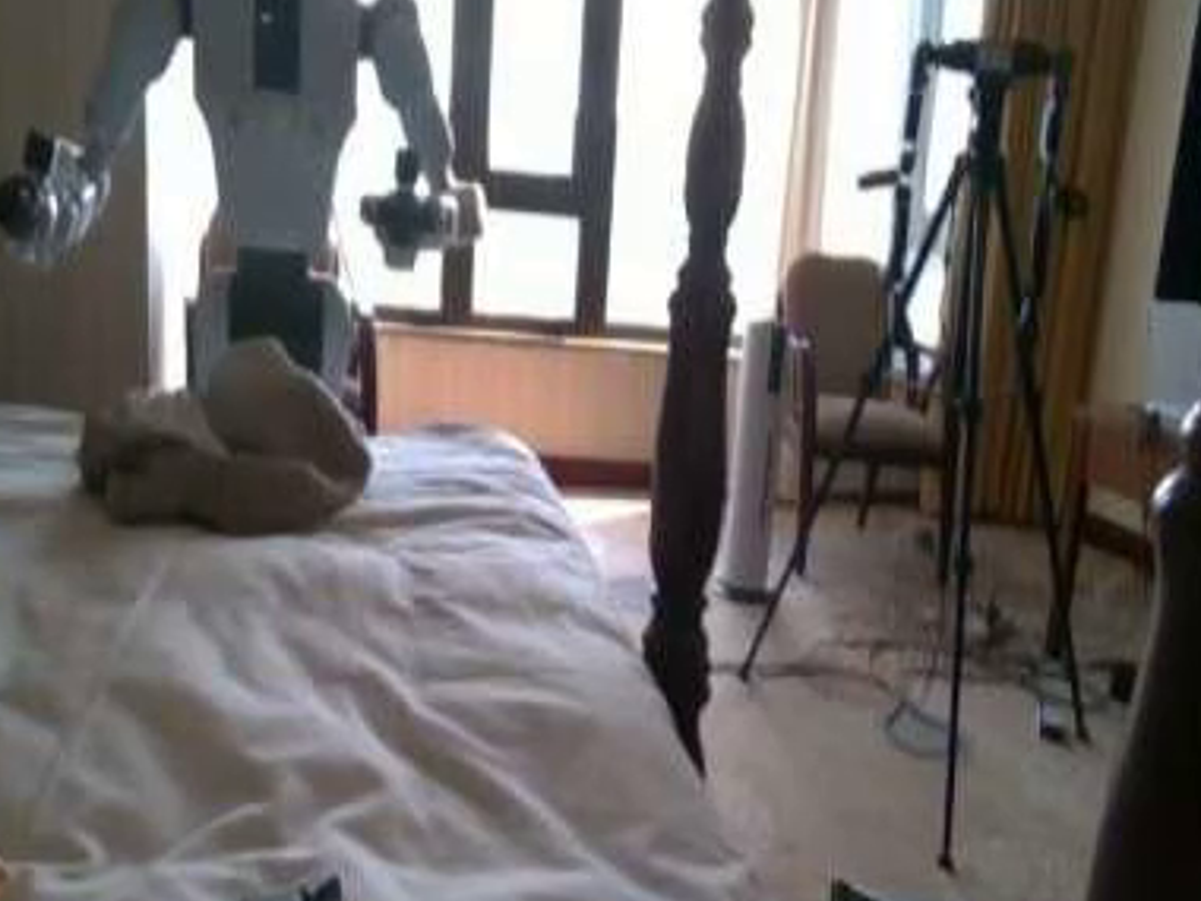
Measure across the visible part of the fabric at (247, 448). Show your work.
Actual size ≈ 29.3 cm
Endpoints: (111, 514), (339, 405)
Size in the image = √((339 - 111)² + (514 - 405)²) = 253 px
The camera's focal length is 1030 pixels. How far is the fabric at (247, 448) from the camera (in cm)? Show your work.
Depth = focal length × actual size / size in the image = 1030 × 29.3 / 253 = 119.3 cm
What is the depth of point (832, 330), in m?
4.21
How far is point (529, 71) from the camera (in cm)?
457.7
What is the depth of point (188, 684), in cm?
72.5
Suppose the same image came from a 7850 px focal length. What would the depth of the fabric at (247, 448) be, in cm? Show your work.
Depth = focal length × actual size / size in the image = 7850 × 29.3 / 253 = 909.1 cm
